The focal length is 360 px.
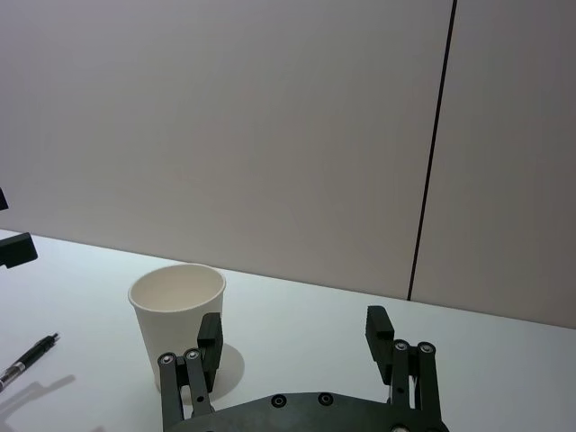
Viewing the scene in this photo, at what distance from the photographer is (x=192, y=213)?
1.890ft

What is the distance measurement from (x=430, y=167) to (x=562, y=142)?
0.14 meters

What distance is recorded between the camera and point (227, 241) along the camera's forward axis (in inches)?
22.66

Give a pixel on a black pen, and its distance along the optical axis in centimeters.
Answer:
(27,357), 39.1 centimeters

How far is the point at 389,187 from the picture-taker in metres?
0.47

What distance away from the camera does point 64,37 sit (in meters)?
0.53

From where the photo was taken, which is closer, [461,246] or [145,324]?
[145,324]

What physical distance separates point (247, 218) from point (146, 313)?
26.7 cm

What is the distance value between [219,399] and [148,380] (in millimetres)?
81

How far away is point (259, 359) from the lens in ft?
1.31

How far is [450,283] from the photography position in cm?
49.0

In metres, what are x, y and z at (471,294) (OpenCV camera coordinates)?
(0.255, 0.108, 0.487)

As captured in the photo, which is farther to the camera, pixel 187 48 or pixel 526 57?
pixel 187 48

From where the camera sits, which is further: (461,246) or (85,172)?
(85,172)

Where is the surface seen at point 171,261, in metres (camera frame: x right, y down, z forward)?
(-0.198, 0.078, 0.612)

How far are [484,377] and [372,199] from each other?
24.4 cm

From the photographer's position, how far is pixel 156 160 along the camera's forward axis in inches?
22.03

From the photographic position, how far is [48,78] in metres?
0.56

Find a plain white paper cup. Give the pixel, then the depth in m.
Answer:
[177,317], 0.299 m
